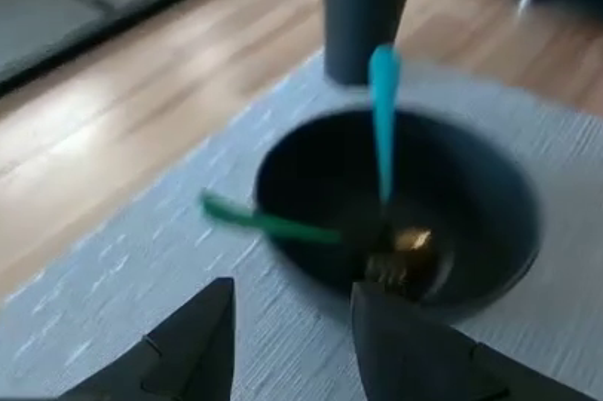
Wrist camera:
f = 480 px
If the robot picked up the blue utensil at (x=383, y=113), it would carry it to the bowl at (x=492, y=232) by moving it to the right in the frame.
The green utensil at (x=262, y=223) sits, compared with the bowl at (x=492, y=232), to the left in the photo.
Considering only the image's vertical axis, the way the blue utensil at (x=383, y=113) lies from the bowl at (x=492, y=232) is up.
